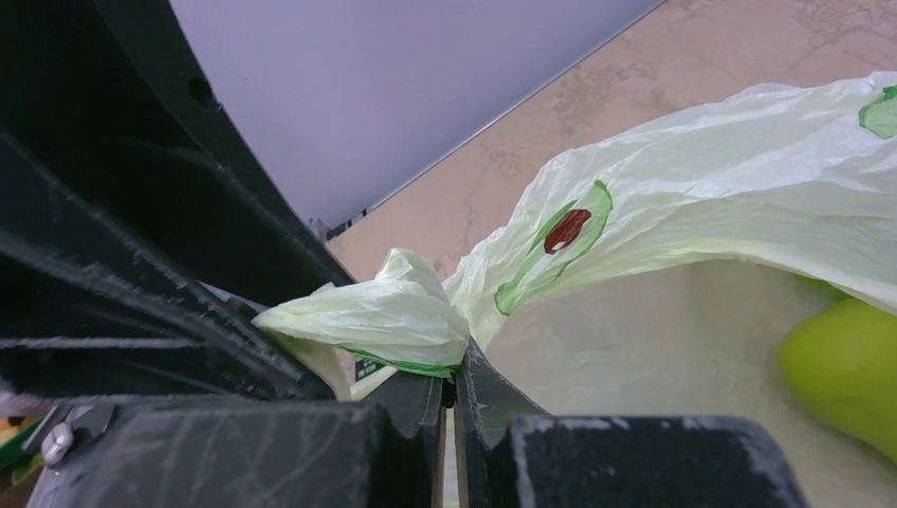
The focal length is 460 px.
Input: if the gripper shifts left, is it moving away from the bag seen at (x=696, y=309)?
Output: Yes
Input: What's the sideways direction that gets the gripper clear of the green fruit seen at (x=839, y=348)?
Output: Left
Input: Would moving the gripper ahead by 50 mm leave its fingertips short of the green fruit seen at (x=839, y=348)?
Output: No
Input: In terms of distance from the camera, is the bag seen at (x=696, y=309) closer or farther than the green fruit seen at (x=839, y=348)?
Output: Farther
